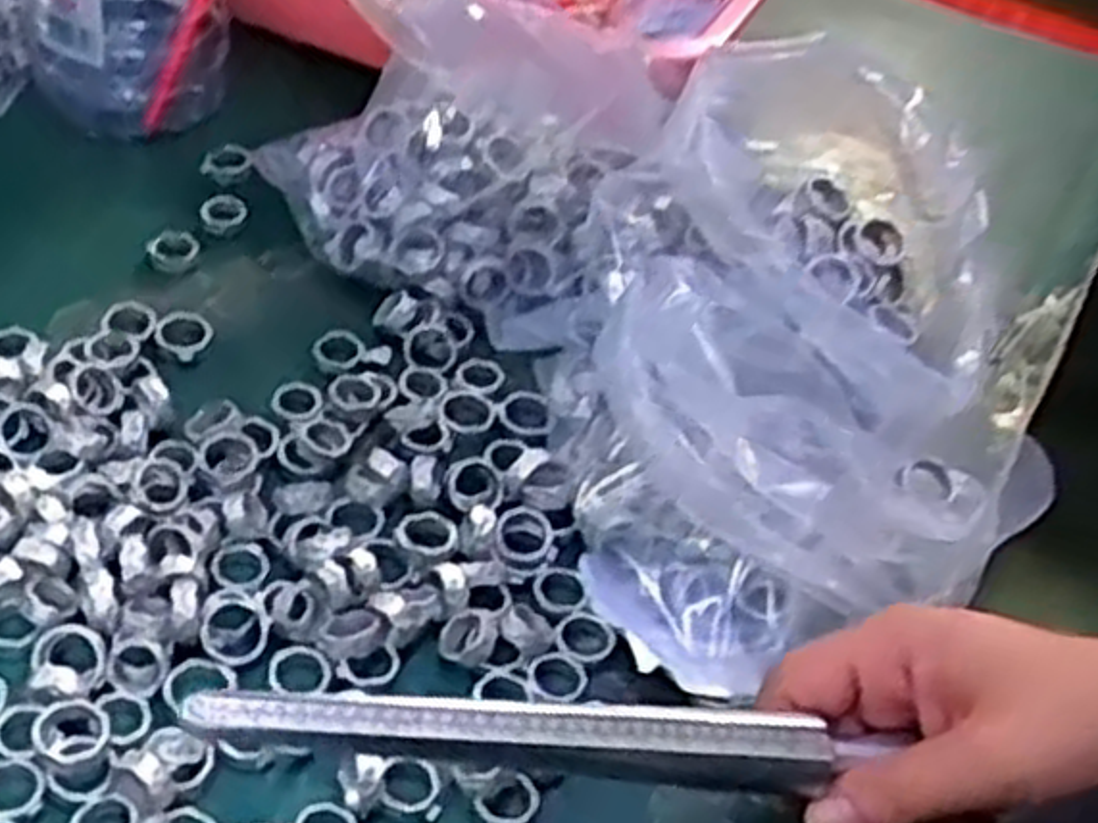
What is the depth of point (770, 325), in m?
0.458
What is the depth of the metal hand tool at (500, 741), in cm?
36.5
